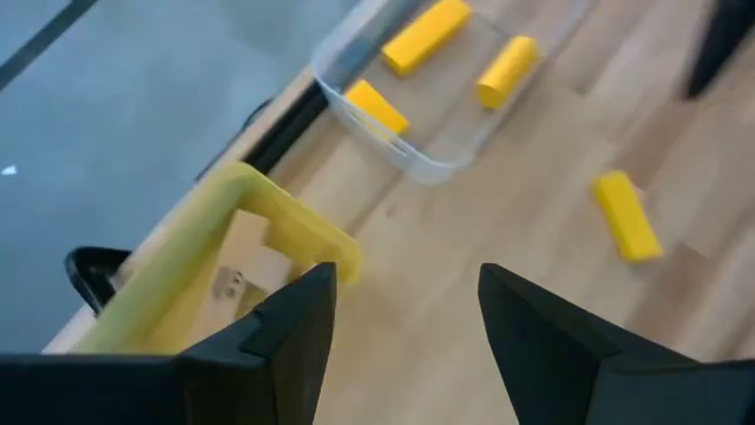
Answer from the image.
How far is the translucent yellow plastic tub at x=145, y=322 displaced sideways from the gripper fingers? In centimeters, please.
For the translucent yellow plastic tub at x=145, y=322: 19.9 centimeters to the left.
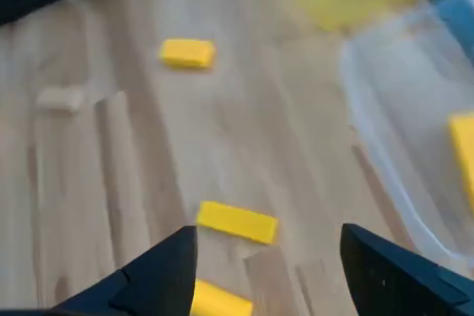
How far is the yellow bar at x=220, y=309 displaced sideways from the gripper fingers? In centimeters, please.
For the yellow bar at x=220, y=309: 2.7 centimeters to the left.
